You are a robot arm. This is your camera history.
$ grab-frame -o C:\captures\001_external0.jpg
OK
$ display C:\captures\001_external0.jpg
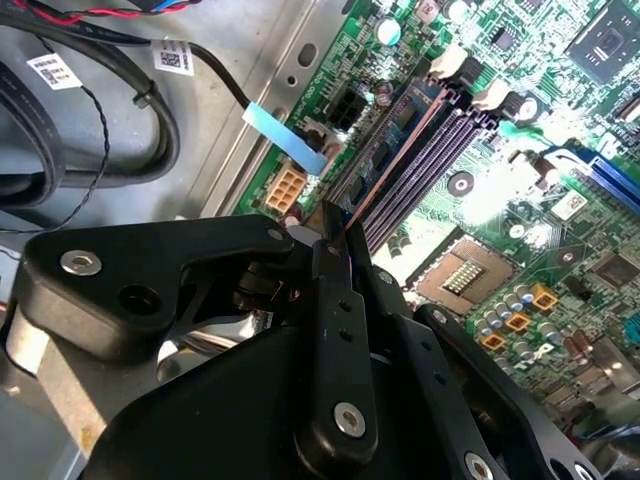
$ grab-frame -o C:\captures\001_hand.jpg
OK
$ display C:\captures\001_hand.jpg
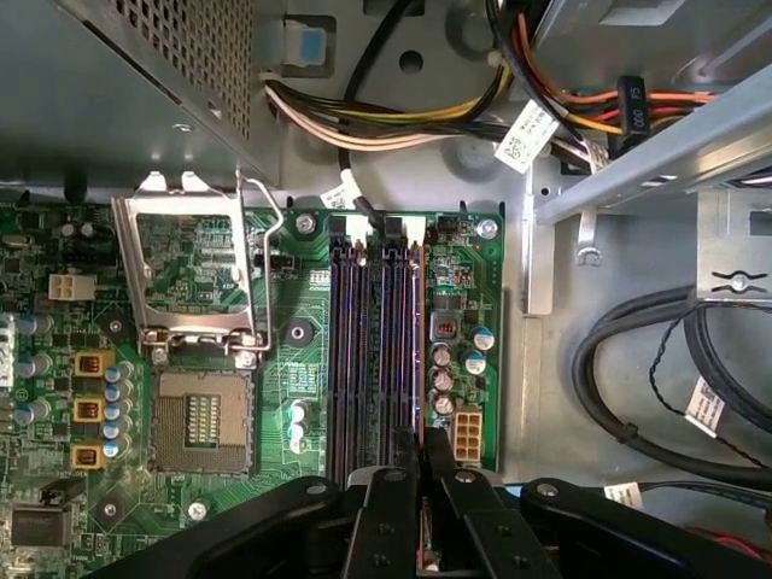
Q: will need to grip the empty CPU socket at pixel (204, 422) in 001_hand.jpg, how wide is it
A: 3.9 cm.
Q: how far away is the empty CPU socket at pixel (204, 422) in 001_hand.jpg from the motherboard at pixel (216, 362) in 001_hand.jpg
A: 2.5 cm.
